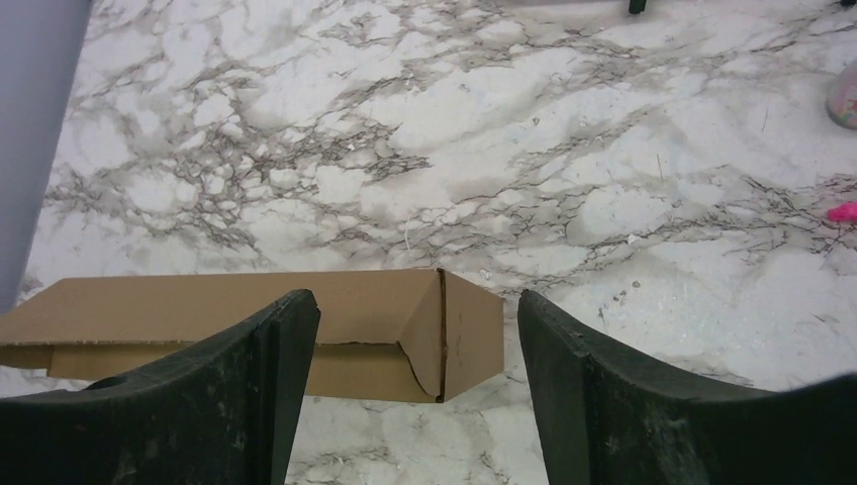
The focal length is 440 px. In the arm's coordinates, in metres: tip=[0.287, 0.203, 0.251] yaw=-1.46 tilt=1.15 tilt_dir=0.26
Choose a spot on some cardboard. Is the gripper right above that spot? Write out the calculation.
Cardboard: at (408, 341)
Spot straight below the gripper: (517, 334)
Gap right in the picture ~ -0.014 m
Gap up in the picture ~ -0.011 m
Picture right, in the arm's axes = (cos(yaw), sin(yaw)) = (cos(-1.46), sin(-1.46)) = (0.111, -0.994)
Picture up, in the arm's axes = (-sin(yaw), cos(yaw)) = (0.994, 0.111)
Move = gap right * picture right + gap up * picture up = -0.014 * (0.111, -0.994) + (-0.011) * (0.994, 0.111) = (-0.012, 0.013) m
New position = tip + move = (0.287, 0.203) + (-0.012, 0.013) = (0.275, 0.216) m
Distance to move = sqrt((-0.012)**2 + 0.013**2) = 0.018 m
Lined up (within 0.02 m)? 0.018 < 0.02, so yes
